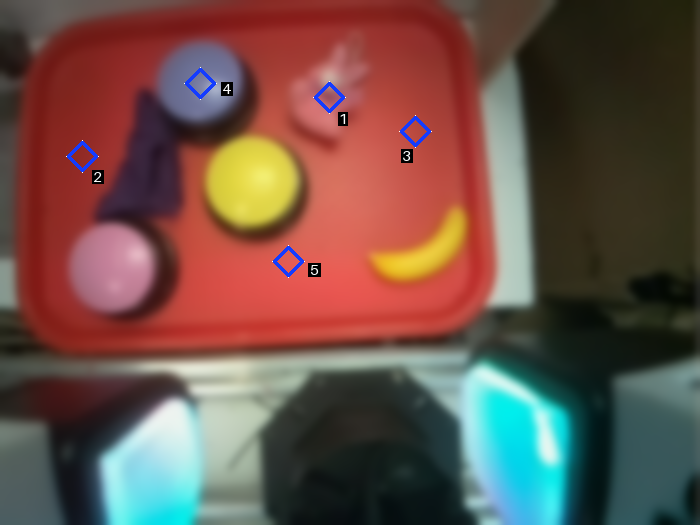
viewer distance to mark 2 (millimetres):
313
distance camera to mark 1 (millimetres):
293
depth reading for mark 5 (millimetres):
310
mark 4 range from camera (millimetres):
286
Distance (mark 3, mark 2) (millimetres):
303
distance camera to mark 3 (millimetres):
322
